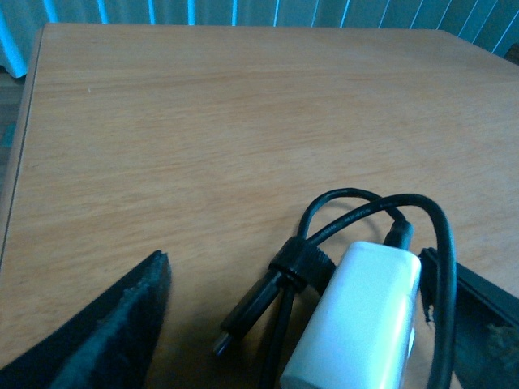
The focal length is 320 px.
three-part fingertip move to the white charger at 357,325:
2 centimeters to the right; 0 centimeters down; 2 centimeters back
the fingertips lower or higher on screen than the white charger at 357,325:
higher
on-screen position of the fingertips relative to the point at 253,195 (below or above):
below
